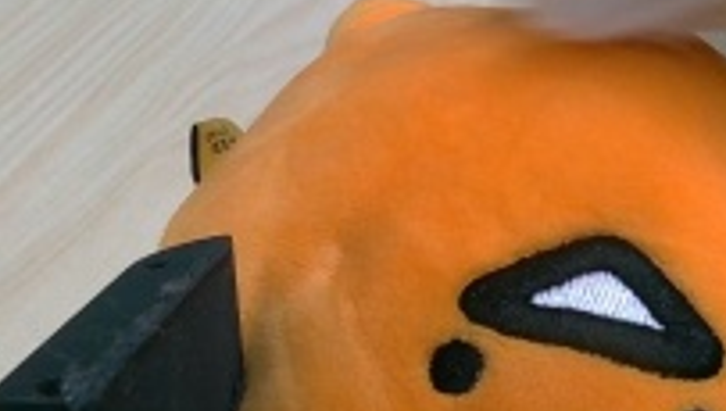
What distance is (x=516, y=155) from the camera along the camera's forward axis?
92 mm

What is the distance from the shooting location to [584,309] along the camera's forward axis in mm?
85

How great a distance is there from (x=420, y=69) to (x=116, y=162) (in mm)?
156

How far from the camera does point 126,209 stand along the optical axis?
8.84 inches

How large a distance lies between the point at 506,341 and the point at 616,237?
0.018 meters

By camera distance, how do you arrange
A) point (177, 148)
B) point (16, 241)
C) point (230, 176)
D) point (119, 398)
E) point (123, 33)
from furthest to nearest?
1. point (123, 33)
2. point (177, 148)
3. point (16, 241)
4. point (230, 176)
5. point (119, 398)

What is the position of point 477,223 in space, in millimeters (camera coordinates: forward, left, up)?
(91, -14, -2)

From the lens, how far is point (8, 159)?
0.240 meters

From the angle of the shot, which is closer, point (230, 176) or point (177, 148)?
point (230, 176)

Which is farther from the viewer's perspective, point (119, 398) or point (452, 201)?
point (452, 201)

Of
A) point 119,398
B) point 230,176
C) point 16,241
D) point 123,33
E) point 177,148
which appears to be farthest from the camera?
point 123,33

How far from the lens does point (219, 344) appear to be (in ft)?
0.290

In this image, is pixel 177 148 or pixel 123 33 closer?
pixel 177 148

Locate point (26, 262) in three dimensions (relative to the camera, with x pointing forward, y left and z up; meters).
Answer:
(0.214, 0.086, -0.015)

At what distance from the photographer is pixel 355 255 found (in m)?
0.094

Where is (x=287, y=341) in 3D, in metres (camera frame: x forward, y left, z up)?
(0.094, 0.009, -0.016)

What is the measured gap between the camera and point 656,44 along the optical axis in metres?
0.104

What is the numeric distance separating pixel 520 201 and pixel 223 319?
0.120ft

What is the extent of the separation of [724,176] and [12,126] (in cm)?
22.0

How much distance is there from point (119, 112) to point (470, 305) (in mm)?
190

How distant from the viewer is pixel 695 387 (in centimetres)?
8.2

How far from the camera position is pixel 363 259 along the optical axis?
0.094 metres
